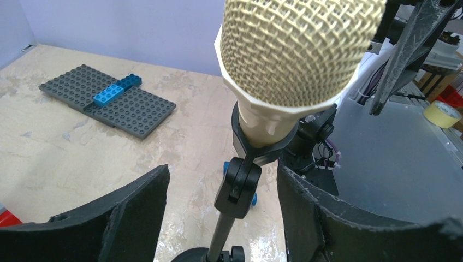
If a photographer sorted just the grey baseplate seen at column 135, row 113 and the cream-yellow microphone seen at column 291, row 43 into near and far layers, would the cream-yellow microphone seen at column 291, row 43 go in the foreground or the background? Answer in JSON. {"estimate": "the foreground"}
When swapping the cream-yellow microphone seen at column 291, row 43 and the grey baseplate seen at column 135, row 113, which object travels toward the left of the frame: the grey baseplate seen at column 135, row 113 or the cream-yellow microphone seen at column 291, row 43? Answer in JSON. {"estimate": "the cream-yellow microphone"}
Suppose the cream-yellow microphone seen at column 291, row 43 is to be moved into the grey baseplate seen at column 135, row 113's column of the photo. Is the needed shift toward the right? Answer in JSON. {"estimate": "no"}
